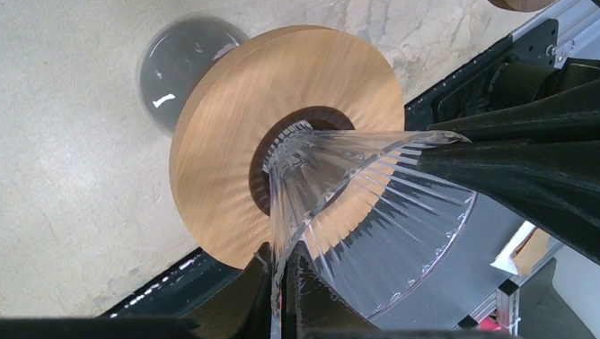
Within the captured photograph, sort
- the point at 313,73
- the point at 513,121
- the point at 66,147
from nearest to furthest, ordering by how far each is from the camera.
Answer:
the point at 513,121 < the point at 313,73 < the point at 66,147

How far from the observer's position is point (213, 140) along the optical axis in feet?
0.494

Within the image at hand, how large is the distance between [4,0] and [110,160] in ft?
0.357

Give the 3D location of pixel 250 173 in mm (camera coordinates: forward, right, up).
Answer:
(165, -21, -2)

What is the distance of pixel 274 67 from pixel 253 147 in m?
0.033

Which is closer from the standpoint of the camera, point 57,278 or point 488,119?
point 488,119

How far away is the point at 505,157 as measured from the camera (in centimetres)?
11.6

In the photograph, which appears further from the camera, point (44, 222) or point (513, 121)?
point (44, 222)

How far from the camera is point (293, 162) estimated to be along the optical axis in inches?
6.09

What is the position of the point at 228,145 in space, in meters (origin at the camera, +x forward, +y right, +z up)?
(0.155, -0.028, 0.009)

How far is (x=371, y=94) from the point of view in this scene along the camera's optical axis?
0.181m

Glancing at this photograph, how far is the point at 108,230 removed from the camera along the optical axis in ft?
0.970

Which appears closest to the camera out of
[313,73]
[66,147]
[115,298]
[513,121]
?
[513,121]

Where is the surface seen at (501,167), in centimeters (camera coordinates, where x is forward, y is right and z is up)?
(11.7, 6.2, 0.1)

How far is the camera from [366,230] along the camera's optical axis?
7.38 inches

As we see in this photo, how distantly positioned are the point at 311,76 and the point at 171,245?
231 millimetres

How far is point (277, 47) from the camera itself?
0.147 m

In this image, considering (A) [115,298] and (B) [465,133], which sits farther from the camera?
(A) [115,298]

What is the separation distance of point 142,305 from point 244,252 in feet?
0.685

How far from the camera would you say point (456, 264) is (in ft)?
1.972

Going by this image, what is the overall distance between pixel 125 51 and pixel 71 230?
0.444 ft

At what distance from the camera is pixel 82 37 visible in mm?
236

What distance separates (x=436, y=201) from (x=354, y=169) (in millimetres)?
67
